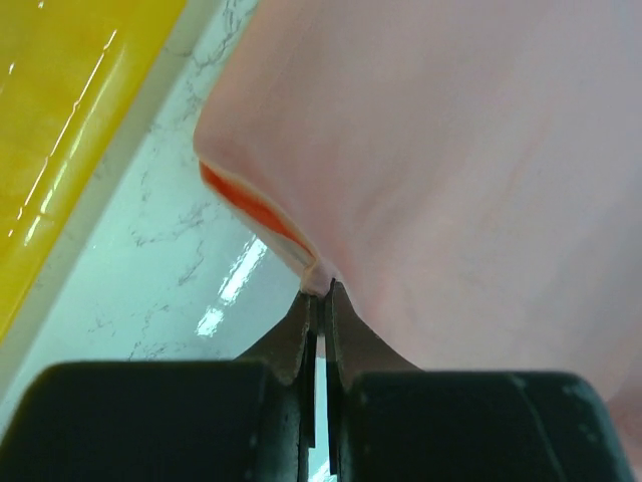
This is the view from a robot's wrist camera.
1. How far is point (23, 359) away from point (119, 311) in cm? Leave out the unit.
5.5
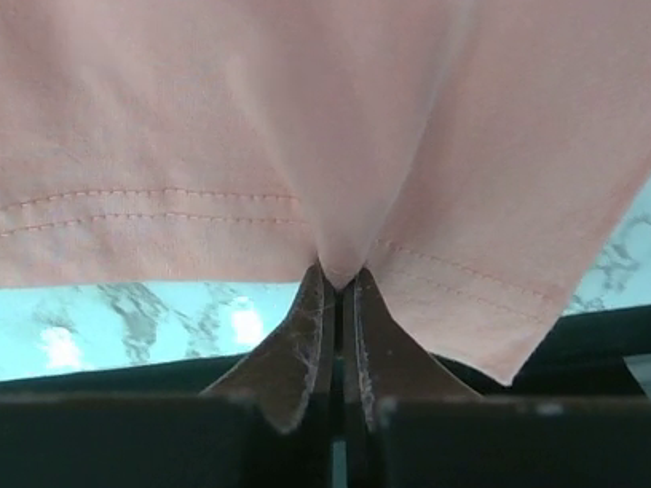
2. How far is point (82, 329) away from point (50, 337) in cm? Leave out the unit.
0.9
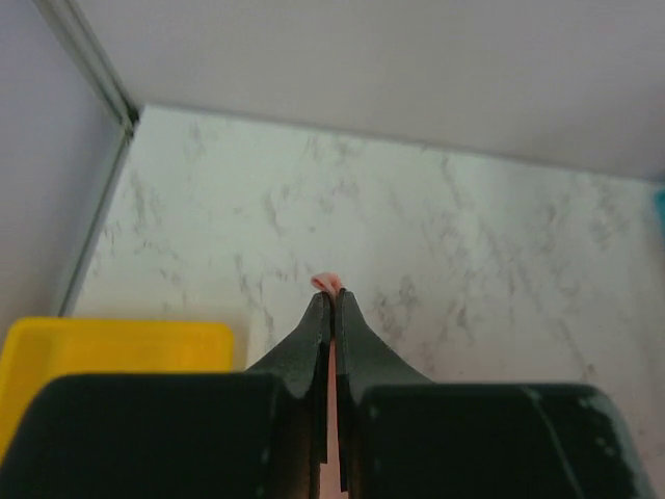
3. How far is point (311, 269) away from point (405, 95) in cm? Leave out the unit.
27.3
